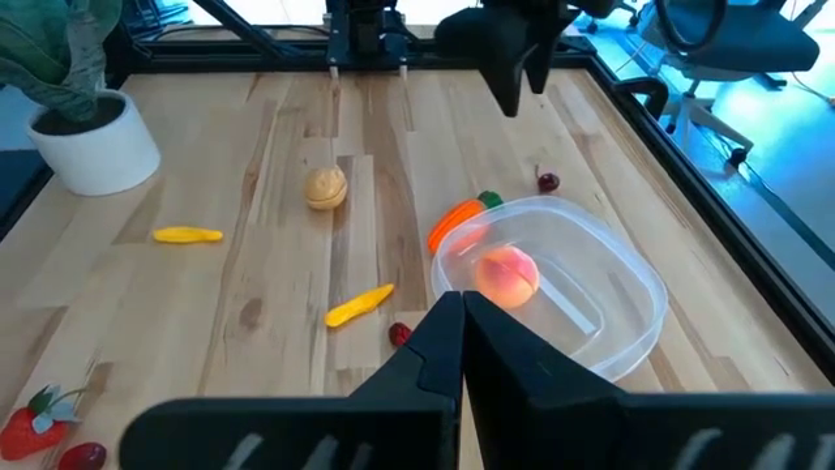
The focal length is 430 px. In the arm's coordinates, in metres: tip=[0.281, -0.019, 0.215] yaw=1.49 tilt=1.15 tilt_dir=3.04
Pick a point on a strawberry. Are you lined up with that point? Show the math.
Strawberry: at (29, 421)
Spot straight below the gripper: below the picture
Gap right in the picture ~ -0.264 m
Gap up in the picture ~ 0.048 m
Picture right, in the arm's axes = (cos(yaw), sin(yaw)) = (cos(1.49), sin(1.49)) = (0.081, 0.997)
Picture up, in the arm's axes = (-sin(yaw), cos(yaw)) = (-0.997, 0.081)
Move = gap right * picture right + gap up * picture up = -0.264 * (0.081, 0.997) + 0.048 * (-0.997, 0.081) = (-0.069, -0.259) m
Goal = tip + move = (0.281, -0.019) + (-0.069, -0.259) = (0.212, -0.278) m
Distance to move = sqrt((-0.069)**2 + (-0.259)**2) = 0.268 m
Lined up (within 0.02 m)? 0.268 >= 0.02, so no
